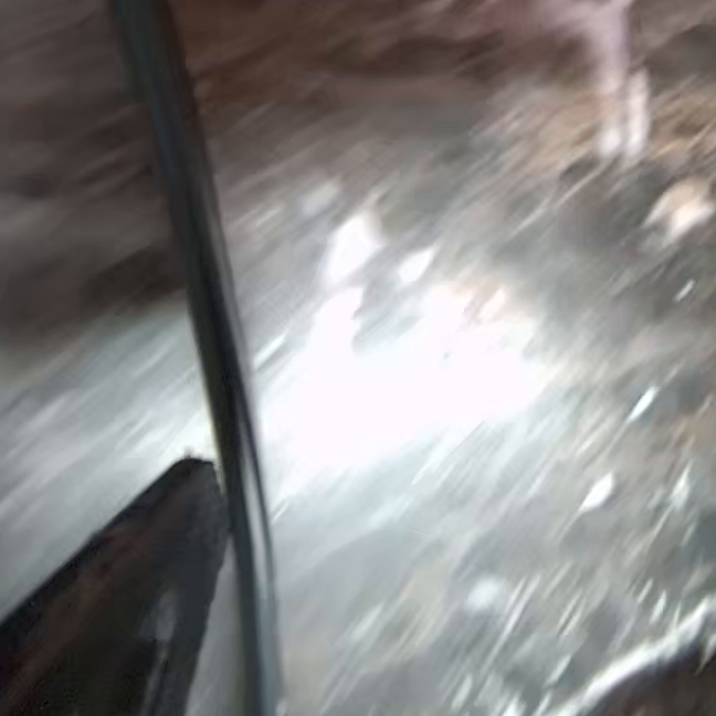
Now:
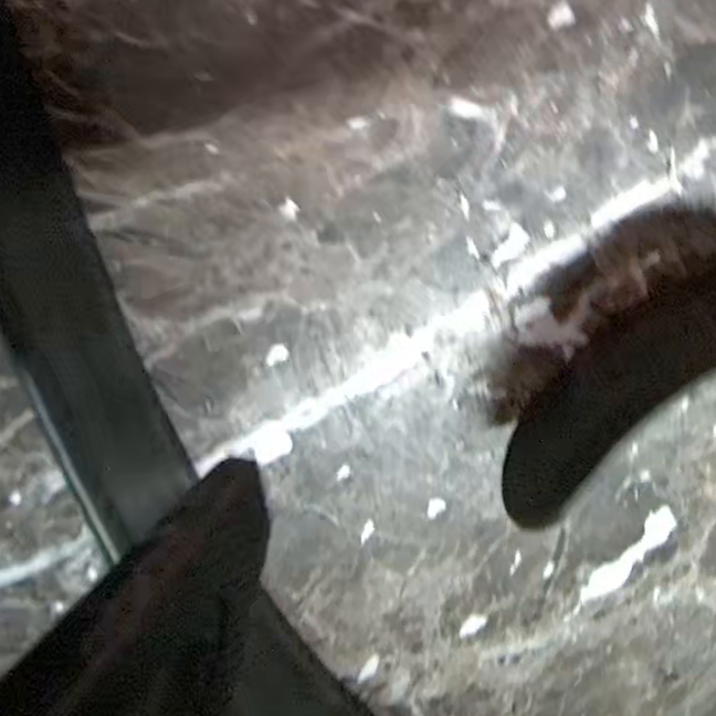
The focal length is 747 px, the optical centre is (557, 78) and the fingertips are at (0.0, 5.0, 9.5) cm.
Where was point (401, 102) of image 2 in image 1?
[417, 597]
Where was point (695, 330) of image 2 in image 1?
out of view
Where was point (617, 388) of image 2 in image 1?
out of view
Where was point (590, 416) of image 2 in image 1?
out of view
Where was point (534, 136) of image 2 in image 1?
[549, 611]
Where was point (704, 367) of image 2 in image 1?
out of view
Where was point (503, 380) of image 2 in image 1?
out of view
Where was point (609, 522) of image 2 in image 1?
out of view
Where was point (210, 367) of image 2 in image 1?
out of view
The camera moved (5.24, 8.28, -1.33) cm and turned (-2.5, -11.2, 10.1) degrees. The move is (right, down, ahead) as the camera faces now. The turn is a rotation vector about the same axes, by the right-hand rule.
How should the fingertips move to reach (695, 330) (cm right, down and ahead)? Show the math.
Same point in image 1: out of view, so can't triangulate
Depth: about 17.7 cm
Right of the camera: about 3.3 cm
Down from the camera: about 5.6 cm
Offset = (right, down, depth) - fingertips = (3.3, 5.6, 17.7) - (0.0, 5.0, 9.5) = (3.3, 0.6, 8.2) cm
Would closing now pinch that exact spot? no
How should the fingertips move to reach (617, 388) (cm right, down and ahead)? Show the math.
Same point in image 1: out of view, so can't triangulate
Depth: about 17.0 cm
Right of the camera: about 1.4 cm
Down from the camera: about 6.6 cm
Offset = (right, down, depth) - fingertips = (1.4, 6.6, 17.0) - (0.0, 5.0, 9.5) = (1.4, 1.6, 7.5) cm
Would closing now pinch that exact spot? no
